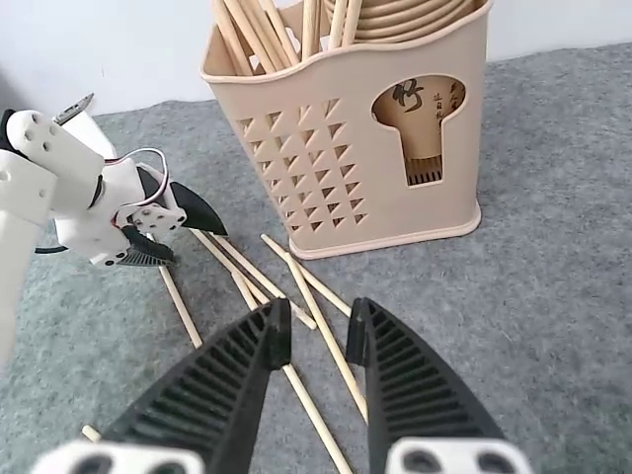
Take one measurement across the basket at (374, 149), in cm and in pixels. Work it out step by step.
Actual size ≈ 13.3 cm
Edge pixels: (243, 144), (480, 120)
Size in pixels = √((480 - 243)² + (144 - 120)²) = 238 px
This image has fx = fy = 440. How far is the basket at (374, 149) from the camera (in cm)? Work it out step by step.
Distance from the camera = focal length · actual size / size in pixels = 440 · 13.3 / 238 = 24.6 cm
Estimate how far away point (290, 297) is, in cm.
31.9
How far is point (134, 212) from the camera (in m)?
0.29
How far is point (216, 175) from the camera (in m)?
0.43
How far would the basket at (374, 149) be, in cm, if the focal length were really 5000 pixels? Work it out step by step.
Distance from the camera = focal length · actual size / size in pixels = 5000 · 13.3 / 238 = 279.4 cm
